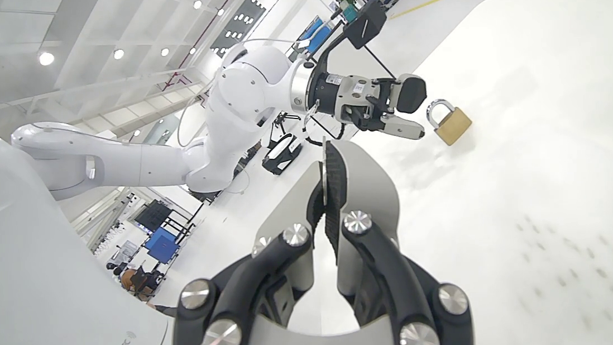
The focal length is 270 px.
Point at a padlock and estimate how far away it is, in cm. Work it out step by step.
Location: (456, 122)
Edges: (435, 130), (457, 107)
Size in the image = √((457 − 435)² + (130 − 107)²) = 32 px
Actual size ≈ 4.1 cm
Depth = focal length × actual size / size in the image = 270 × 4.1 / 32 = 34.6 cm
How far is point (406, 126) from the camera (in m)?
0.345
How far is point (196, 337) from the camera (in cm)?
6.0
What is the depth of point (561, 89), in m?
0.283
